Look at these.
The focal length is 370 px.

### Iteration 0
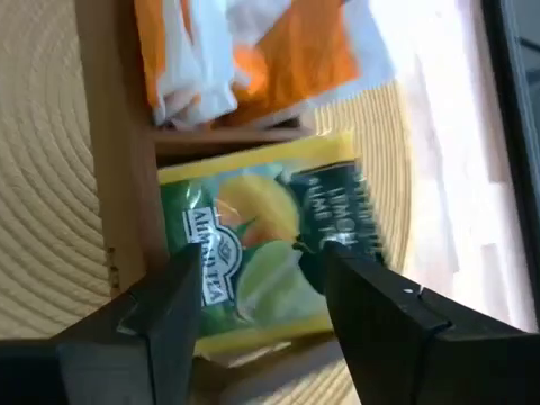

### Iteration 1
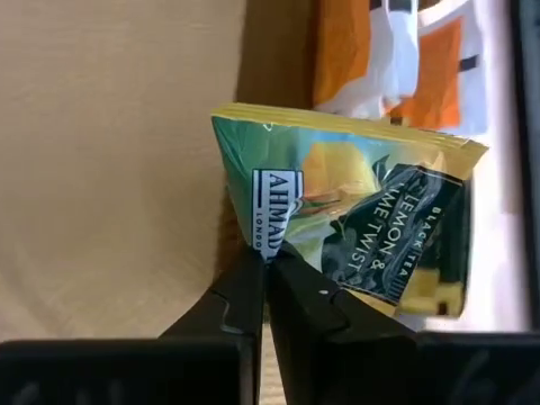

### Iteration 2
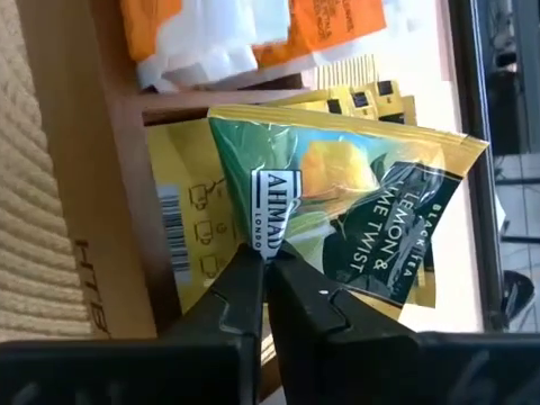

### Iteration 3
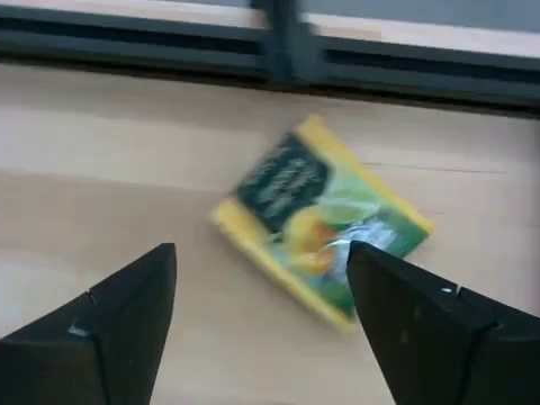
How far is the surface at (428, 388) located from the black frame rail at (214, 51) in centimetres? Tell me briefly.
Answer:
About 14.7 centimetres, straight-line.
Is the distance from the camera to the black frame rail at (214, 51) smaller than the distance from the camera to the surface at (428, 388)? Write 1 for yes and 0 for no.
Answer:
0
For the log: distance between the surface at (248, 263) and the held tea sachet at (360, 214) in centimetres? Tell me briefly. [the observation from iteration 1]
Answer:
My estimate is 4.4 centimetres.
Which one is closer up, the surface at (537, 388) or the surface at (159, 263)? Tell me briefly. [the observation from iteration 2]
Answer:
The closer one is the surface at (537, 388).
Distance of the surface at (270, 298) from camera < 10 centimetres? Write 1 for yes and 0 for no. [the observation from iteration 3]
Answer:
0
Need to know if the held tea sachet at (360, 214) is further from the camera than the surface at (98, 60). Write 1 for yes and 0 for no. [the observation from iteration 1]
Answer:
0
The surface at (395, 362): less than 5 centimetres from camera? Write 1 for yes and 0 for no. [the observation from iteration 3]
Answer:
0
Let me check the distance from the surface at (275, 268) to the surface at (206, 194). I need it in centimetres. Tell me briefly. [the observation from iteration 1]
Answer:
The distance is about 9.1 centimetres.
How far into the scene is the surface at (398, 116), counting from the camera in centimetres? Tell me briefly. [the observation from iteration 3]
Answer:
18.2 centimetres from the camera.
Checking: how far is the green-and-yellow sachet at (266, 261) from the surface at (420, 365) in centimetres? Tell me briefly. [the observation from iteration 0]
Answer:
It's about 5.9 centimetres.
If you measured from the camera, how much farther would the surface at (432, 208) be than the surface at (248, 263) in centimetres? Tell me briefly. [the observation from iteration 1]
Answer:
Close to 3.4 centimetres.
